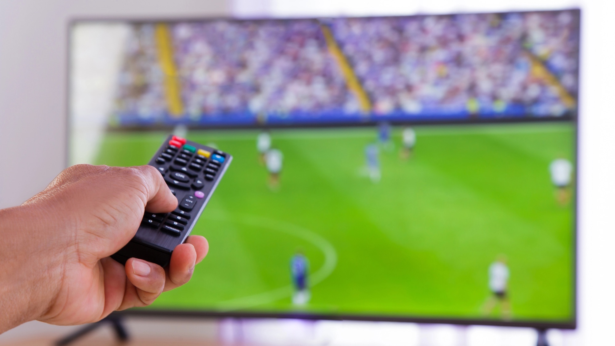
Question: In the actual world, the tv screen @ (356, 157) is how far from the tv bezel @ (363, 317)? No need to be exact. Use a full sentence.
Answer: The straight-line distance between the tv screen @ (356, 157) and the tv bezel @ (363, 317) is 30 cm.

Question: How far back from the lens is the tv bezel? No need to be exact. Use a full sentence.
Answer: The distance from the camera to the tv bezel is 113 cm.

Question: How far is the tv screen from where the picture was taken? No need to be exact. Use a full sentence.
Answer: In this image, the depth of the tv screen is roughly 115 cm.

